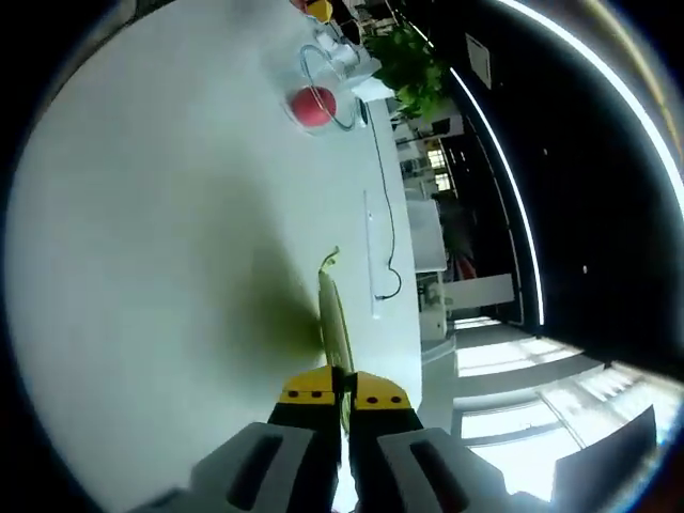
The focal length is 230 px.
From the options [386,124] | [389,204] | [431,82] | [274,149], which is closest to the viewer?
[274,149]

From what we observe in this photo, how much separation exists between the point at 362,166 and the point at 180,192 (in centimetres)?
49.4

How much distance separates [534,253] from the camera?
3.048 metres

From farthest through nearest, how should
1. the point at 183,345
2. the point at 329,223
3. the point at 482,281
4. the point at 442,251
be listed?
the point at 482,281 > the point at 442,251 > the point at 329,223 > the point at 183,345

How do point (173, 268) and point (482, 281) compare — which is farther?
point (482, 281)

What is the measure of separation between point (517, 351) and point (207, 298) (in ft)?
13.075

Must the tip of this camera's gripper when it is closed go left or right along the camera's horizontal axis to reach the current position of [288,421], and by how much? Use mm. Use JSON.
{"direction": "left", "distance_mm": 34}

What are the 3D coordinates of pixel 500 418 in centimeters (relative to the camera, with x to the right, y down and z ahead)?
(115.7, 122.8, 118.5)

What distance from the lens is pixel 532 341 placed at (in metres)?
2.955

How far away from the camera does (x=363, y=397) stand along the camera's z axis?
81 millimetres

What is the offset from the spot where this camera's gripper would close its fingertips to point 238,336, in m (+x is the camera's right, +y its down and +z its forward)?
(-0.109, 0.007, 0.040)

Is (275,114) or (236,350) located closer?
(236,350)

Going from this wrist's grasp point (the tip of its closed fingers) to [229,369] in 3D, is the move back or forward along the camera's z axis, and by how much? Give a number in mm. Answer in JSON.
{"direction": "forward", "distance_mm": 22}

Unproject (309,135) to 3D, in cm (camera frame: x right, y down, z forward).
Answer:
(-7.3, -20.9, 32.2)

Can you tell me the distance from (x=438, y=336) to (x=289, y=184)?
322.9cm

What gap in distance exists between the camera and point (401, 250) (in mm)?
817

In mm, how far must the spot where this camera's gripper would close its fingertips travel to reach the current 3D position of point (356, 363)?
261

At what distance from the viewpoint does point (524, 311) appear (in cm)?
400.5

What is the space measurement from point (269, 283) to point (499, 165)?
535.6 centimetres

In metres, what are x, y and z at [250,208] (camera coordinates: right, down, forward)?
(-0.102, -0.053, 0.202)

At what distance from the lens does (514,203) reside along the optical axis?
3.847 m

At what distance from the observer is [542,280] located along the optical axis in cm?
299.1

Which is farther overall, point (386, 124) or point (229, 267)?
point (386, 124)

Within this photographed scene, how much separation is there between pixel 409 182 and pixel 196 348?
5.415 meters

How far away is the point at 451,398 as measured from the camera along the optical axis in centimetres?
167.1

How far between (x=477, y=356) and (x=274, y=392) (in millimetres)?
3769

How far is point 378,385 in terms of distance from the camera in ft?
0.296
